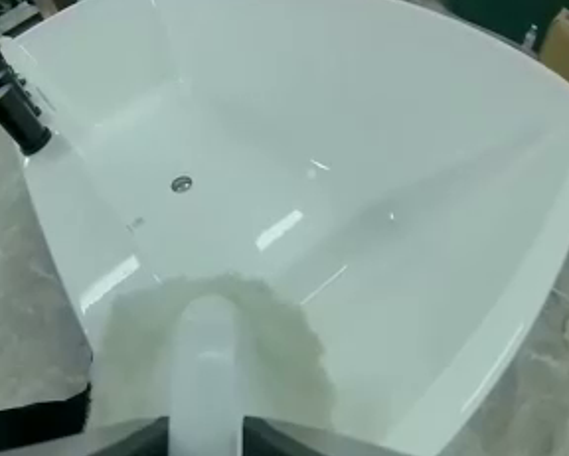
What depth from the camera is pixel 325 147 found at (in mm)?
851

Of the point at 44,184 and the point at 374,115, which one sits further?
the point at 374,115

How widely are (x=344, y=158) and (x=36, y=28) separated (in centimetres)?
115.0

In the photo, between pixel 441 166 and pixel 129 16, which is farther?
pixel 129 16

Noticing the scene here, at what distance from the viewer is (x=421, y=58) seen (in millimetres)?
567

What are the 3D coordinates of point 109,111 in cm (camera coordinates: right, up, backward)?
(-68.4, 50.7, -106.6)

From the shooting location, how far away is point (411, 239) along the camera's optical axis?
2.229 feet

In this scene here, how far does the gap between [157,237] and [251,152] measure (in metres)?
0.395

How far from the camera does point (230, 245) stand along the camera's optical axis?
73.9cm

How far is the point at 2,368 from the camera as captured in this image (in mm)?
597

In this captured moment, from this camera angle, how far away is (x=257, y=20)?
78.1 centimetres

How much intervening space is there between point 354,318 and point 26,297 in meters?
1.018

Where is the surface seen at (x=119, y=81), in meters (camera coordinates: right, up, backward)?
(-0.628, 0.621, -1.049)

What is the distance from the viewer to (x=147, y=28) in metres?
1.024

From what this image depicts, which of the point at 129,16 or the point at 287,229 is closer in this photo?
the point at 287,229

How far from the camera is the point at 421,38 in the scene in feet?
1.794

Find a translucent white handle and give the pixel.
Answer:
(204, 439)

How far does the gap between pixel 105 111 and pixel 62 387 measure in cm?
105.7
